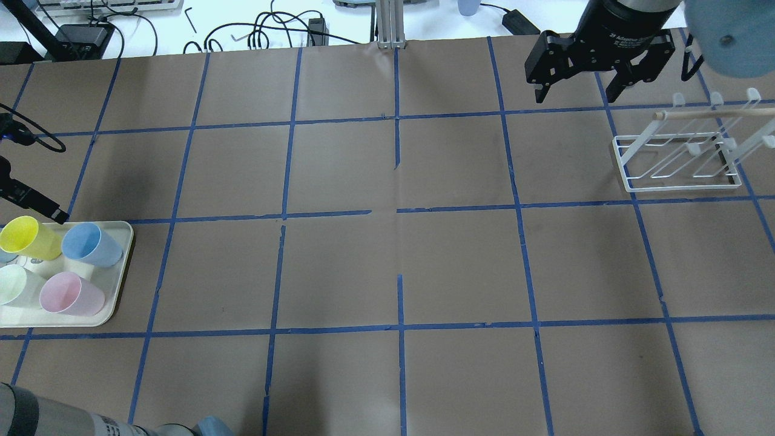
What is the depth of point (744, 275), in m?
0.80
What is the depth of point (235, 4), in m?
1.29
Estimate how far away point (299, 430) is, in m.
0.72
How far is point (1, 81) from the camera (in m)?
1.10
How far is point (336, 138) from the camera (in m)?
0.97
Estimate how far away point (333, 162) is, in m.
0.94
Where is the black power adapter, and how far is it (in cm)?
(514, 21), 116.4 cm
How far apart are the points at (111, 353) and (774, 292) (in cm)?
123.1
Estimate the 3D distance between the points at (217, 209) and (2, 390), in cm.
60.0
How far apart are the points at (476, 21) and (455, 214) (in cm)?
65.2
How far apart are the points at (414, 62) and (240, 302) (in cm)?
69.0
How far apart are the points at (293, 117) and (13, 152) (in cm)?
66.5
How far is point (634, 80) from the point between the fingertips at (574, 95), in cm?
7.1
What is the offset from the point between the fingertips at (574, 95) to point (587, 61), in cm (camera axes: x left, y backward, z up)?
2.4, 8.7, 1.2
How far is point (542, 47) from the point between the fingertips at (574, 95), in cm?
11.5
